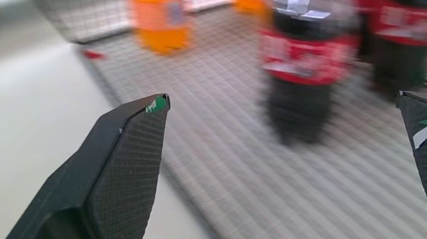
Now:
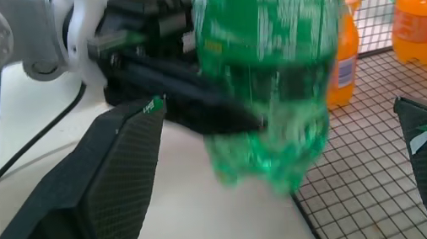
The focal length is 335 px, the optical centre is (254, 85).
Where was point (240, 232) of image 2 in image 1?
hidden
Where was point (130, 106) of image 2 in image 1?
on the gripper
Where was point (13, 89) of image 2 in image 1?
out of view
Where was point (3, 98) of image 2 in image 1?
out of view
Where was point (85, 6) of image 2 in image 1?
out of view
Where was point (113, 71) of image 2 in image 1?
out of view
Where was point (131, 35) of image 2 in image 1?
out of view
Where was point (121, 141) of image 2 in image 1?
on the gripper
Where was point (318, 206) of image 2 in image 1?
hidden
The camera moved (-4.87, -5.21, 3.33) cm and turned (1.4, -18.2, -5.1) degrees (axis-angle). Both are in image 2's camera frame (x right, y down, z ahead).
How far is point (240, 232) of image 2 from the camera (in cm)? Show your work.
Match in image 1: hidden, so can't triangulate
Depth: about 23.9 cm
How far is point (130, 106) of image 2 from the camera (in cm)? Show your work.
Match in image 1: it moves with the camera, so can't triangulate
Depth: about 8.5 cm
